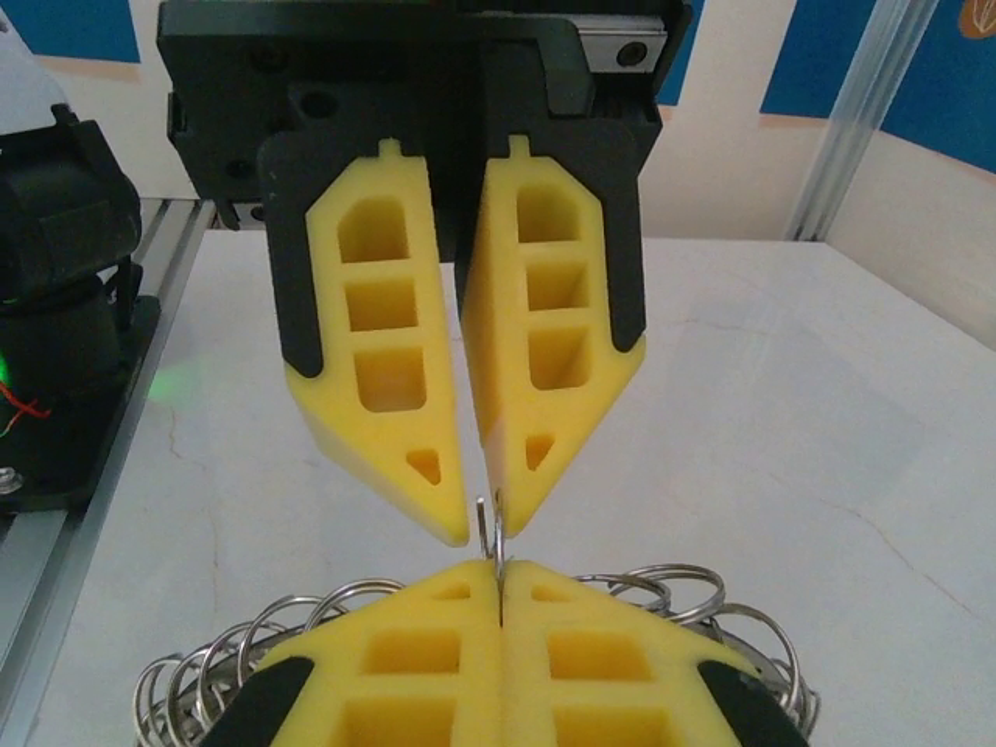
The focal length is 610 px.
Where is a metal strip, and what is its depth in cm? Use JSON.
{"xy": [900, 35], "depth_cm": 65.9}
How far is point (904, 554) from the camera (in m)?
0.337
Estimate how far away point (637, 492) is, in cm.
35.3
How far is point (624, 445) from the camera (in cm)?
38.5
